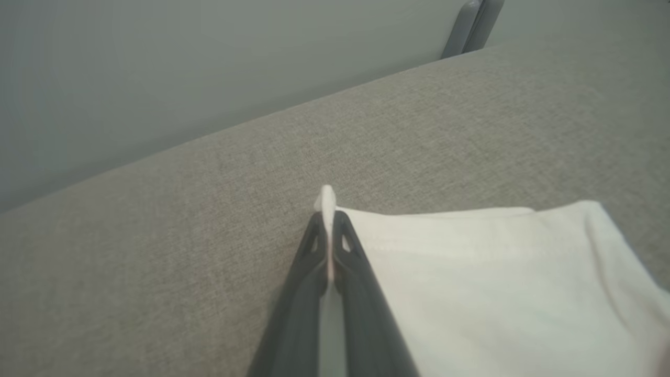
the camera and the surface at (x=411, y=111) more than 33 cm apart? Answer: no
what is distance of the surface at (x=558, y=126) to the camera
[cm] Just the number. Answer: 15.2
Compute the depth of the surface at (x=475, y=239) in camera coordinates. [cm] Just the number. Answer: 11.3
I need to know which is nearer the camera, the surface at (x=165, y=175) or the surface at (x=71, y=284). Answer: surface at (x=71, y=284)
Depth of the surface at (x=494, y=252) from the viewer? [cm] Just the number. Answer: 11.1
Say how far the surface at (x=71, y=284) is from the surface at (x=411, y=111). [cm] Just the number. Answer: 18.6
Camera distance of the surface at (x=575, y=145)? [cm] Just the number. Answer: 14.4
